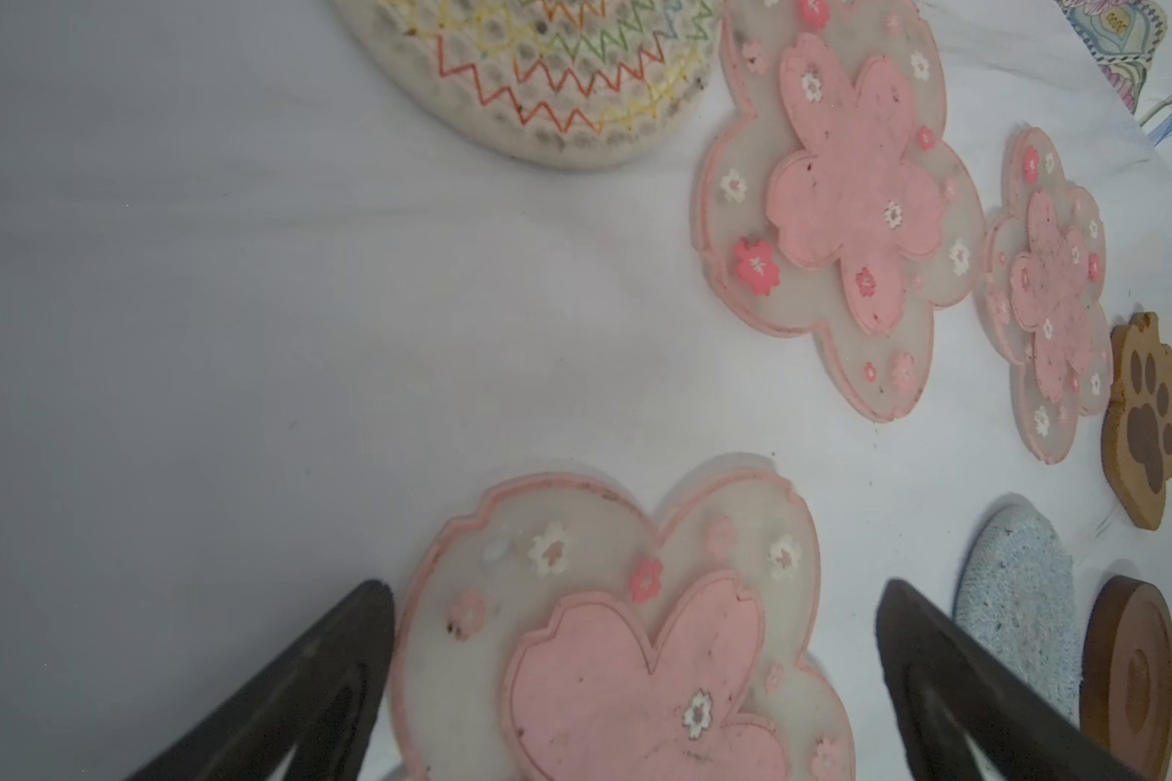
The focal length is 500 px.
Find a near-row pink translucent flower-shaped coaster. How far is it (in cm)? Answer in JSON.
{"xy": [1046, 252], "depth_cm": 26.0}
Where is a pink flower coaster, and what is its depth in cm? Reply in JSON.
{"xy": [838, 218], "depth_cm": 17.4}
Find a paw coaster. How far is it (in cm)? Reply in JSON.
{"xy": [1140, 425], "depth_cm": 30.6}
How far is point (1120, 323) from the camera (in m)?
0.317
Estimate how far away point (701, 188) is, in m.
0.142
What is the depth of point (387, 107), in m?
0.103
